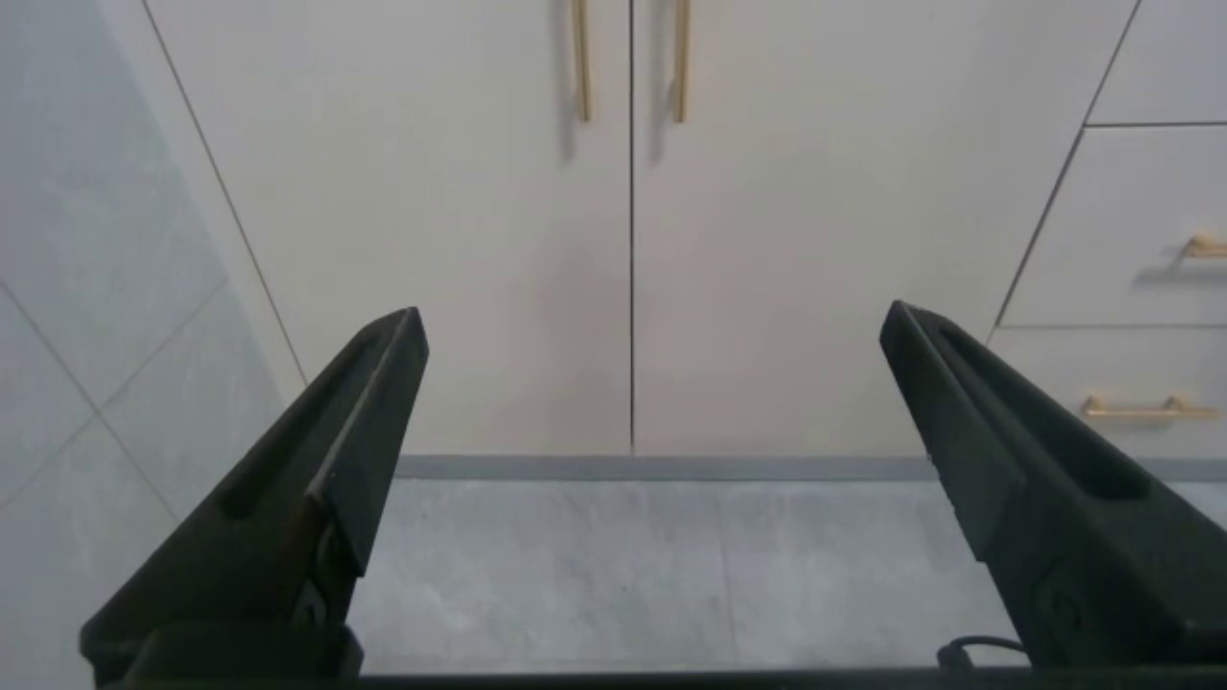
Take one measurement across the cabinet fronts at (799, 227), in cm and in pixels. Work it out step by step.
True span ~ 40.0 cm
Opposite edges: (635, 227), (1036, 227)
Span in the image = 1036 - 635 = 401 px
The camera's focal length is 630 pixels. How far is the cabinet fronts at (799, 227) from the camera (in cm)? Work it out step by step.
Distance = focal length * true span / span in the image = 630 * 40.0 / 401 = 62.8 cm
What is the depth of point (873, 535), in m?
0.882
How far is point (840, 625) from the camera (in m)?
0.796
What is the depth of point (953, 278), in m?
0.662
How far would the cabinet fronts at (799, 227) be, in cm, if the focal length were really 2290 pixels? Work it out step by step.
Distance = focal length * true span / span in the image = 2290 * 40.0 / 401 = 228.4 cm
